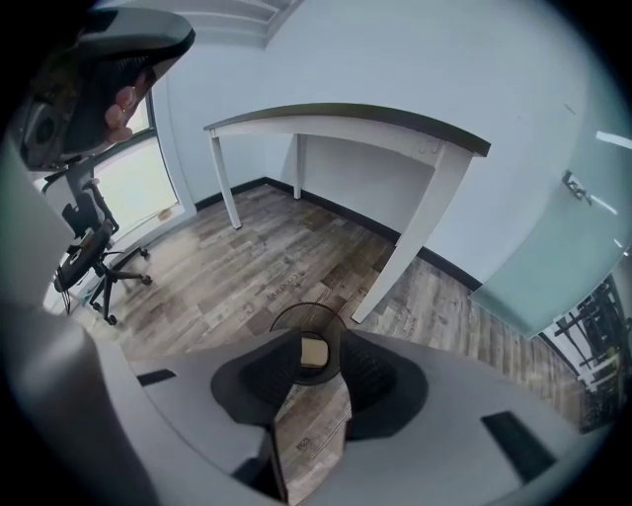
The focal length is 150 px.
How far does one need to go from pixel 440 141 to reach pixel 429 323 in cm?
97.7

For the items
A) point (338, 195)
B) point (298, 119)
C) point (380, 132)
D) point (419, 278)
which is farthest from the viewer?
point (338, 195)

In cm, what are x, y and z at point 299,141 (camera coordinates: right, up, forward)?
(-18.1, 107.6, 123.8)

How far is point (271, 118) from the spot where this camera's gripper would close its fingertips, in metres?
0.558

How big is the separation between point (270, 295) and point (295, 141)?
4.511 ft

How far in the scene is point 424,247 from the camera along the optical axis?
109.2 cm

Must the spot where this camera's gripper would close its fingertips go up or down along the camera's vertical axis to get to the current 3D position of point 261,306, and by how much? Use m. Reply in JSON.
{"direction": "down", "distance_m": 0.238}

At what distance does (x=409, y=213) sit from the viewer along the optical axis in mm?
1036

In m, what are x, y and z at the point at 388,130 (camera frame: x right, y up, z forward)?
(0.136, 0.238, 0.226)

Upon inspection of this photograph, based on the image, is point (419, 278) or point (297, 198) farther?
point (297, 198)

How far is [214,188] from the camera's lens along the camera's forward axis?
1396 mm

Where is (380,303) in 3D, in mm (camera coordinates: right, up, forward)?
(375, -303, 842)

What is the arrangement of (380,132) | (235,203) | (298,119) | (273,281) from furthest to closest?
(235,203) > (273,281) > (298,119) > (380,132)

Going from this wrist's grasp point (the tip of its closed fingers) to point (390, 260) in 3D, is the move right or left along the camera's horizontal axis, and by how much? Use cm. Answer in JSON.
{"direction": "right", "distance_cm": 21.9}

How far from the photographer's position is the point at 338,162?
3.858 ft

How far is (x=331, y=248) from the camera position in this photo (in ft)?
3.732

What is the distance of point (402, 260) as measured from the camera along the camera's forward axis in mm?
383

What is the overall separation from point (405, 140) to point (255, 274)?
0.959 meters

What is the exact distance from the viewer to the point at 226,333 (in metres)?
0.637

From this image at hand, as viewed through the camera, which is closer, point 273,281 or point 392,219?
point 273,281

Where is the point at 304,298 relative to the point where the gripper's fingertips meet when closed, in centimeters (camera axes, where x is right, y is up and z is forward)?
(-7.2, -20.5, 72.4)

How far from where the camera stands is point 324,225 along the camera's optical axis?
133.3cm

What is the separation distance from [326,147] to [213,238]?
1.238 meters

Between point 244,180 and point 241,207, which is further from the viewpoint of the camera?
point 244,180

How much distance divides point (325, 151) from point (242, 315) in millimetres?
1405

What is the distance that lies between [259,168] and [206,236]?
1140 millimetres

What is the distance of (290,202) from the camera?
62.69 inches
